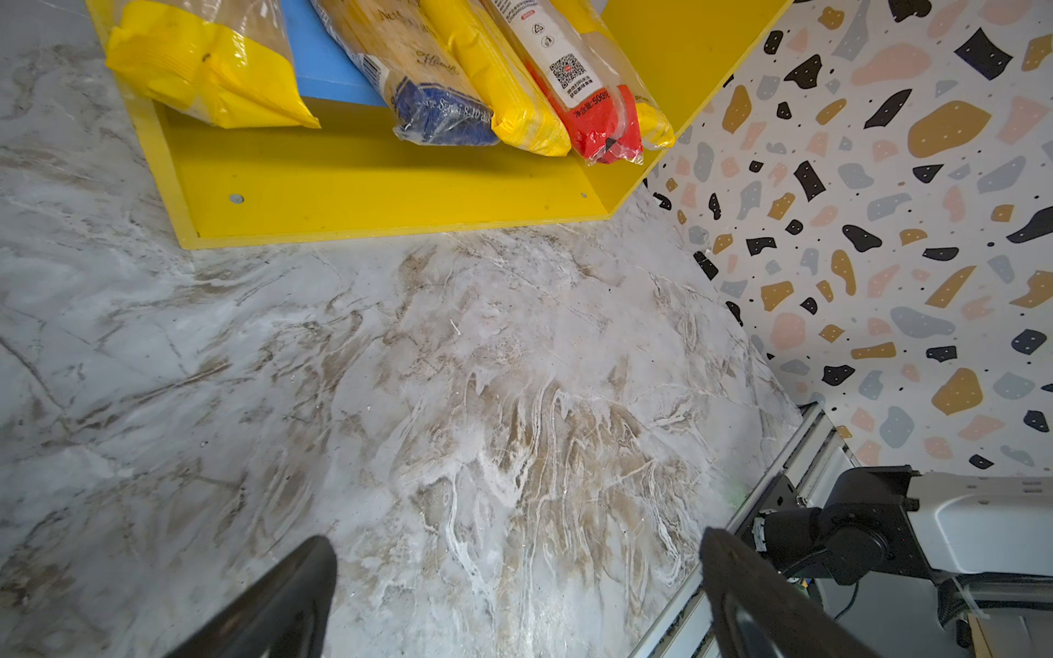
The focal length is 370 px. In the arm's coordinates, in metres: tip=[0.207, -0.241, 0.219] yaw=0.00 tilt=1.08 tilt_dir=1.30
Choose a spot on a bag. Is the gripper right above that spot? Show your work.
Bag: at (203, 56)
Where the gripper would land: (379, 584)
Gap right in the image ≈ -0.137 m
Gap up in the image ≈ 0.185 m
Image right, in the arm's axes = (cos(yaw), sin(yaw)) = (cos(0.00), sin(0.00)) = (1.000, 0.000)
Image up, in the arm's axes = (-sin(yaw), cos(yaw)) = (0.000, 1.000)
Move = gap right · image right + gap up · image up = -0.137 · (1.000, 0.000) + 0.185 · (0.000, 1.000) = (-0.137, 0.185) m
Target = tip + move = (0.207, -0.241) + (-0.137, 0.185) = (0.070, -0.056) m
Distance to move = √((-0.137)² + 0.185²) = 0.230 m
Lined up (within 0.02 m)? 0.230 ≥ 0.02, so no
